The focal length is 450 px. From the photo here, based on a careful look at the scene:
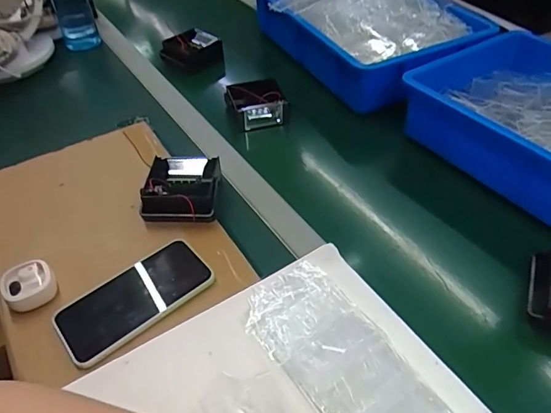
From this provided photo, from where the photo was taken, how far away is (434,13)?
806mm

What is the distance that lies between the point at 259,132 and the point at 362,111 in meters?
0.171

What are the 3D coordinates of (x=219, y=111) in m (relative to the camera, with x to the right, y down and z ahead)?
(-0.109, -0.186, 0.891)

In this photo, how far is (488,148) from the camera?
61.9cm

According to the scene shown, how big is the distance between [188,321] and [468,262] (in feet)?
1.798

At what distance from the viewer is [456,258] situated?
2.652 ft

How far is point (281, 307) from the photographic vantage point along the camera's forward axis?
0.461 meters

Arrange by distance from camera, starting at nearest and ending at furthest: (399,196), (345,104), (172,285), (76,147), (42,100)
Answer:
(172,285)
(76,147)
(345,104)
(399,196)
(42,100)

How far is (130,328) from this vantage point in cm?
44.8

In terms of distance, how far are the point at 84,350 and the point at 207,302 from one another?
124 mm

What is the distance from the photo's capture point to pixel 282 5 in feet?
2.760

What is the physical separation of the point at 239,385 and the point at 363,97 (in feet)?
1.615

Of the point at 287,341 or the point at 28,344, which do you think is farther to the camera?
the point at 28,344

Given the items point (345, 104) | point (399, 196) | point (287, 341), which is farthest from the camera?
point (399, 196)

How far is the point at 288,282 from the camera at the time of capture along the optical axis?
479mm

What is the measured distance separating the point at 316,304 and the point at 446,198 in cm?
39.9

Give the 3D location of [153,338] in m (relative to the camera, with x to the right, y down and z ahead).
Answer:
(-0.121, 0.131, 0.450)

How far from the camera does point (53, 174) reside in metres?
0.634

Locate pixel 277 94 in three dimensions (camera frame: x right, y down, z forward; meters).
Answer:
(0.004, -0.183, 0.736)

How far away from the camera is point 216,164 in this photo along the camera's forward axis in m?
0.589

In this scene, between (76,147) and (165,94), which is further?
(165,94)

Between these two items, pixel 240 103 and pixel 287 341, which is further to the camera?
pixel 240 103

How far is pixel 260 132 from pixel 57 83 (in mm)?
426
